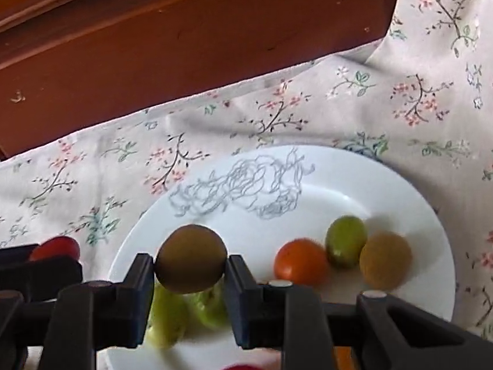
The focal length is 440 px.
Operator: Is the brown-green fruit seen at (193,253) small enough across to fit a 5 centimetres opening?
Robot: Yep.
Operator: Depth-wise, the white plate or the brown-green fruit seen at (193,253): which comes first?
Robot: The brown-green fruit.
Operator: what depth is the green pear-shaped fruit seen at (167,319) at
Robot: 22.0 centimetres.
